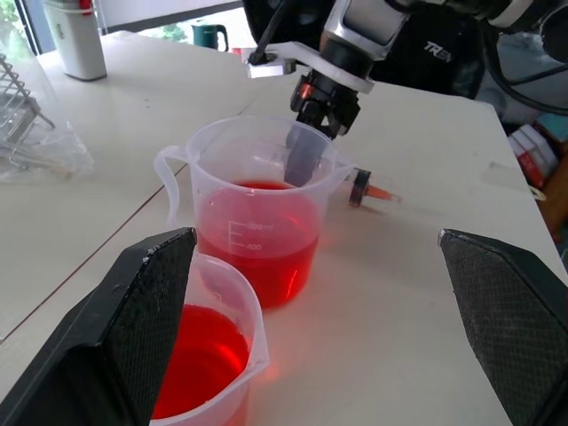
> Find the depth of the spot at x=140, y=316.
About 6.5 cm.
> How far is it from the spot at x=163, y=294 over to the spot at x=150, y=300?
About 0.7 cm.
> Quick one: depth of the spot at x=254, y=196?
About 19.4 cm.
